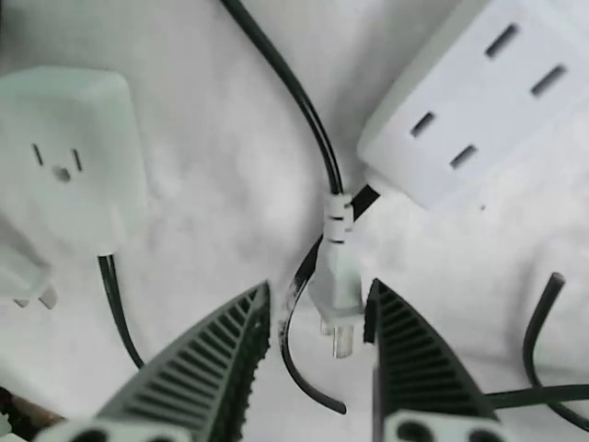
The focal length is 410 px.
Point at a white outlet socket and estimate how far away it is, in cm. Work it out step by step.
Pixel: (479, 102)
Endpoints: (420, 50), (526, 139)
Span in pixels = √((526 − 420)² + (139 − 50)²) = 138 px
Actual span ≈ 3.6 cm
Distance = focal length × actual span ÷ span in pixels = 410 × 3.6 ÷ 138 = 10.7 cm
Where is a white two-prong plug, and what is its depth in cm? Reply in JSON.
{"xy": [337, 282], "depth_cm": 13.2}
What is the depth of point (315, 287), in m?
0.142
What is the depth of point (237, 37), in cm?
12.4
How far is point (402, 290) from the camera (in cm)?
16.3
